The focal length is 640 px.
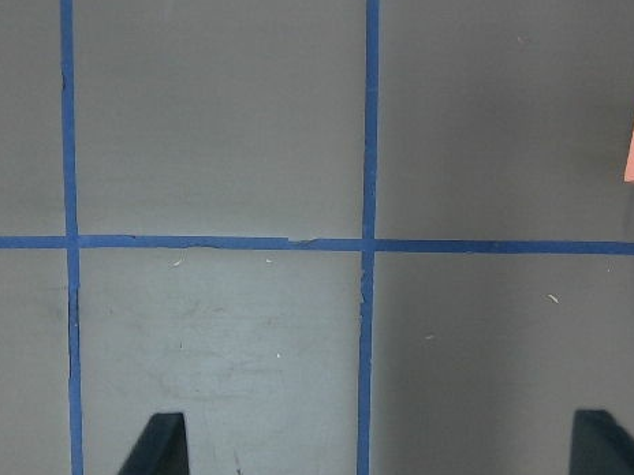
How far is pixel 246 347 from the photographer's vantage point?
1.707ft

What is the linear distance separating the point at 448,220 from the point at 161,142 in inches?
9.29

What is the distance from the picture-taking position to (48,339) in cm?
53.1

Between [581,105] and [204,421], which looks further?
[204,421]

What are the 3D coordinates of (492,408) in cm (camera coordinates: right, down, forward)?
(14.2, 13.9, 51.0)

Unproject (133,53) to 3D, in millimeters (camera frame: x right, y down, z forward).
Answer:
(-144, -144, 514)

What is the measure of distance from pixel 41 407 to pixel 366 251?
0.301 m

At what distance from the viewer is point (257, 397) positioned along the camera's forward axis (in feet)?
1.713

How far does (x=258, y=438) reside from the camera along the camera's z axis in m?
0.524

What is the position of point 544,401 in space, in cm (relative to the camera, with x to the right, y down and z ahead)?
(18.4, 13.3, 50.7)

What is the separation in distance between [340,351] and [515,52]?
0.888ft

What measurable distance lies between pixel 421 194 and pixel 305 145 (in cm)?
9.9

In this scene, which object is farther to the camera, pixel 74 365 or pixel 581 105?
pixel 74 365

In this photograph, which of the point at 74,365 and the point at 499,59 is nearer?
the point at 499,59

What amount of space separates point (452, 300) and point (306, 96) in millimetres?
199

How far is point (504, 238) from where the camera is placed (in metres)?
0.502

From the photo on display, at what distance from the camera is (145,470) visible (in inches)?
4.52

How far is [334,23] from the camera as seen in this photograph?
19.79 inches

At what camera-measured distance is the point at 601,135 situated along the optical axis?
0.494 m

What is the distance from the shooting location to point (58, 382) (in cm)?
53.2

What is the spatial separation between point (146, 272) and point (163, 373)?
0.085 m
